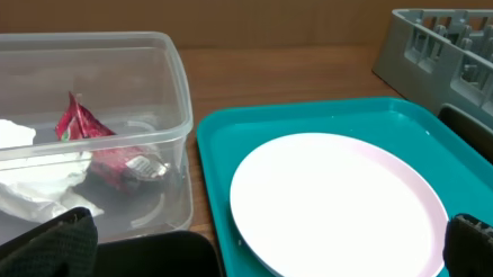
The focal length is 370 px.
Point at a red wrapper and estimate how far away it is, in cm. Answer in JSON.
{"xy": [122, 164], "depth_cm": 24.7}
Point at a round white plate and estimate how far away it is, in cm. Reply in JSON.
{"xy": [340, 214], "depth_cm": 32.0}
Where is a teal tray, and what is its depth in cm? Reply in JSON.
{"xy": [387, 122], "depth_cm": 47.1}
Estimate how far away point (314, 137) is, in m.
0.39
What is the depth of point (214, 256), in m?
0.24
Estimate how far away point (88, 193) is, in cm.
27.7
